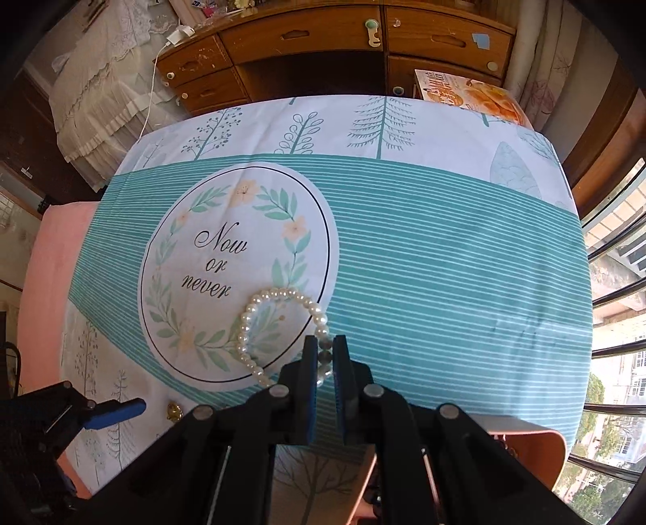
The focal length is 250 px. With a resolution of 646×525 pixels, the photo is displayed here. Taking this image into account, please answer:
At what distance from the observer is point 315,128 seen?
0.712ft

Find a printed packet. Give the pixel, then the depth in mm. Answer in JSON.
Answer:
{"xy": [472, 93], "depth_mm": 330}

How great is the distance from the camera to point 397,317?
0.151m

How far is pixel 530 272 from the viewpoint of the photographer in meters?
0.139

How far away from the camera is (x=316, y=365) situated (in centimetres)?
9.8

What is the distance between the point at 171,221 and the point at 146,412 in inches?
7.57

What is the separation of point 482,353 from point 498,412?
4.7 cm

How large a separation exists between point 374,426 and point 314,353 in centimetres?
4.5

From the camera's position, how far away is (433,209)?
0.168 meters

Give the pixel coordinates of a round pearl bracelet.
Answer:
[258, 318]

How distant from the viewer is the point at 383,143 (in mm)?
195

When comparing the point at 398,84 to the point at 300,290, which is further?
the point at 398,84

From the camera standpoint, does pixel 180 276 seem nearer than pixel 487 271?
No

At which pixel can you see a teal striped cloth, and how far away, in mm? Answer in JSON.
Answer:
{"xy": [444, 262], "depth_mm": 155}

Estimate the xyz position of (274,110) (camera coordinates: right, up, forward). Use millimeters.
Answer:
(-59, 201, 241)

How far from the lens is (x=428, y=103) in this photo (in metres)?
0.206

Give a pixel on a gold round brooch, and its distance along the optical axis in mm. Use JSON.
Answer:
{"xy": [175, 409], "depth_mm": 154}

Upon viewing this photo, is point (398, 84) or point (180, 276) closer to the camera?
point (180, 276)

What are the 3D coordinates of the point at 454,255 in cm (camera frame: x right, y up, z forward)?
(9.1, 1.6, 15.5)

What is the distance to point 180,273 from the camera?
7.65 inches

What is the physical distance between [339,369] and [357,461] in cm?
9.0
